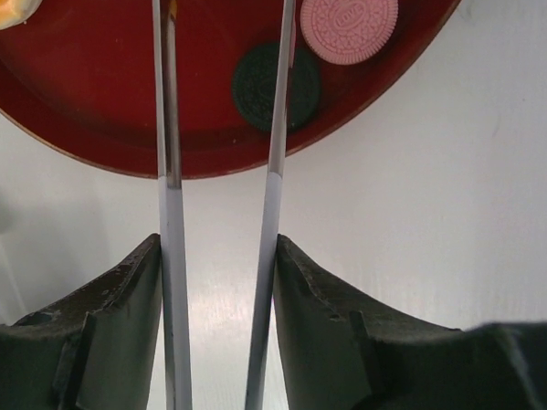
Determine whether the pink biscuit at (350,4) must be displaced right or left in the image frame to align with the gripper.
left
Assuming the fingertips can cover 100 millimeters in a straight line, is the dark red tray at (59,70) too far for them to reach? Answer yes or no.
Yes
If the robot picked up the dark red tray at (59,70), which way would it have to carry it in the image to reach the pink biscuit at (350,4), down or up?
up
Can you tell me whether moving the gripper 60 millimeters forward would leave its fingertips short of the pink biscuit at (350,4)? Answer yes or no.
Yes
